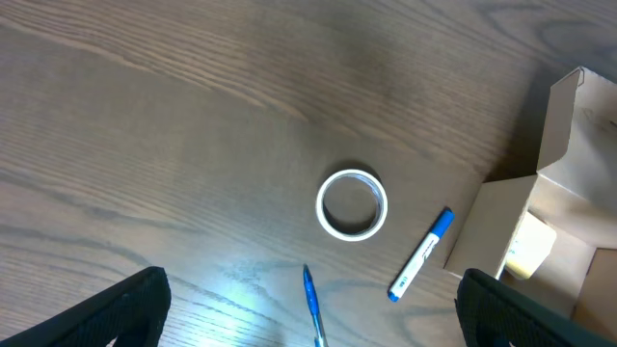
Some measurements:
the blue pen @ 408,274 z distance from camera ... 403 mm
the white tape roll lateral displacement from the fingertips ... right: 57 mm
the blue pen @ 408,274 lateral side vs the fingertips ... right
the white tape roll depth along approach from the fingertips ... 298 mm
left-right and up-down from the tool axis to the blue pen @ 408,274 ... right: 126 mm, then down: 221 mm
